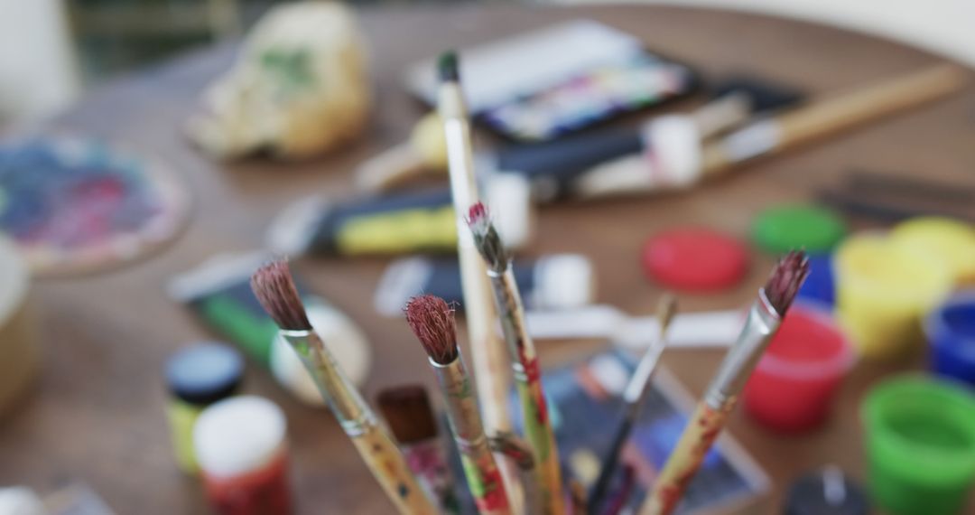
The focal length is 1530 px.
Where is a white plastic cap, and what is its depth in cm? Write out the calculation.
Position in the image: (336, 343)
Edge pixels: (278, 381), (361, 329)
Size in the image = sqrt((361 - 278)^2 + (381 - 329)^2) = 98 px
Real size ≈ 4.2 cm
Distance = focal length * real size / size in the image = 1530 * 4.2 / 98 = 65.6 cm
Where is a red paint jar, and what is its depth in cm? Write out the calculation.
Position in the image: (800, 370)
Edge pixels: (772, 428), (828, 310)
Size in the image = sqrt((828 - 772)^2 + (428 - 310)^2) = 131 px
Real size ≈ 5.4 cm
Distance = focal length * real size / size in the image = 1530 * 5.4 / 131 = 63.1 cm
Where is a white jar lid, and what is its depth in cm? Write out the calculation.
Position in the image: (238, 435)
Edge pixels: (196, 454), (283, 416)
Size in the image = sqrt((283 - 196)^2 + (454 - 416)^2) = 95 px
Real size ≈ 3.6 cm
Distance = focal length * real size / size in the image = 1530 * 3.6 / 95 = 58.0 cm
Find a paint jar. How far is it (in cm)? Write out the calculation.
Position in the image: (198, 391)
Edge pixels: (177, 463), (216, 343)
Size in the image = sqrt((216 - 177)^2 + (463 - 343)^2) = 126 px
Real size ≈ 5.0 cm
Distance = focal length * real size / size in the image = 1530 * 5.0 / 126 = 60.7 cm
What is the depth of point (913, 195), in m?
0.80
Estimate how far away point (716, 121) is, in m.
0.86
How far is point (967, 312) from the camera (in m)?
0.66
